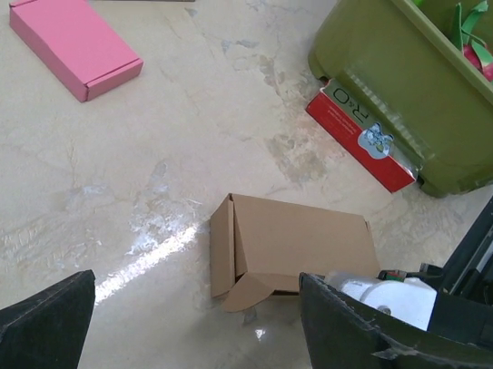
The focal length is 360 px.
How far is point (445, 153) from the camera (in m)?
0.492
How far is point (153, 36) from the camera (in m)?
0.471
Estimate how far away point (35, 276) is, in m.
0.314
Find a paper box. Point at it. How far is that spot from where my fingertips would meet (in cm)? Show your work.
Where the fingertips would meet: at (195, 279), depth ≈ 14.8 cm
Paper box: at (337, 111), depth ≈ 49.8 cm
Forward = object depth - fingertip depth = 49.8 - 14.8 = 35.0 cm
Right of the fingertips ≈ 18.1 cm
Down from the fingertips ≈ -17.9 cm
Straight-line distance = √(forward² + right² + down²) = √(35.0² + 18.1² + (-17.9)²) = 43.3 cm
